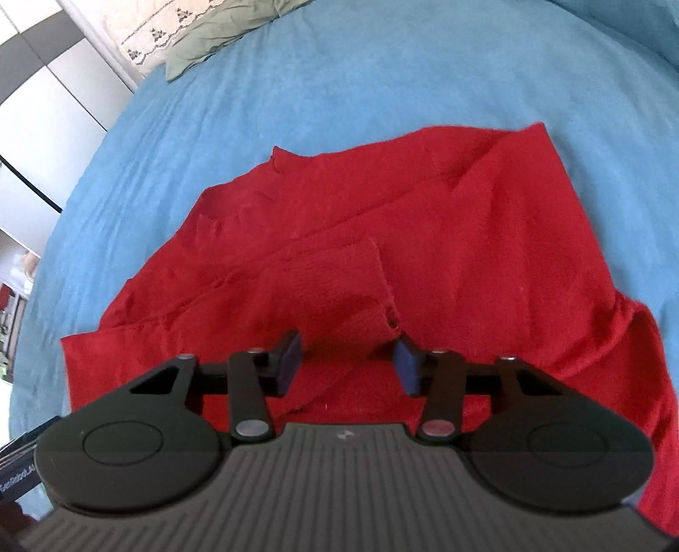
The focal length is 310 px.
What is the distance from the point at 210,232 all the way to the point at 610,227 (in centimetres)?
30.9

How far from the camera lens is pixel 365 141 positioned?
0.835 feet

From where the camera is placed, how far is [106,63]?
1056mm

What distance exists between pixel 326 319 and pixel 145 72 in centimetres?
161.9

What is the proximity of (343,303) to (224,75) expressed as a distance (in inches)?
25.09

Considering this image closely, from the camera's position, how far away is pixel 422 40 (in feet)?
1.040

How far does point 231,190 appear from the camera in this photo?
285 millimetres

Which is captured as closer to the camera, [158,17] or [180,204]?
[180,204]

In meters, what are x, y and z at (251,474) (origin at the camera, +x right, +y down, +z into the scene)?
(-0.016, 0.037, 0.043)

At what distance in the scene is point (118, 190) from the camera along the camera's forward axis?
46.7 cm

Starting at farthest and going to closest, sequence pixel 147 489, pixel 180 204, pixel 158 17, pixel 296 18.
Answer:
1. pixel 158 17
2. pixel 296 18
3. pixel 180 204
4. pixel 147 489

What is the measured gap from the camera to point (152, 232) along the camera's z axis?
32.8 centimetres

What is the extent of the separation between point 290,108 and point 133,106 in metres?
0.952

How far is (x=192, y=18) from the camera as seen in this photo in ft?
3.138

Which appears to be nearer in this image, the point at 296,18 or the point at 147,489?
the point at 147,489

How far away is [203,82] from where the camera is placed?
1.981ft

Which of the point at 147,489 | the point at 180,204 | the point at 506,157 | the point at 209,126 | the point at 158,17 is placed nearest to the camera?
the point at 147,489

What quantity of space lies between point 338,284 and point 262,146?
22.2 cm

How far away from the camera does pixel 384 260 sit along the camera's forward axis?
18.4cm

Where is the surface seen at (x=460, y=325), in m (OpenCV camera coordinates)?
(0.059, 0.034, 0.150)

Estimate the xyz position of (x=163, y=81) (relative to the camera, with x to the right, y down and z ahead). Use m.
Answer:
(-0.659, -0.652, 0.885)

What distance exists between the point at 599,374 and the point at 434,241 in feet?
0.400
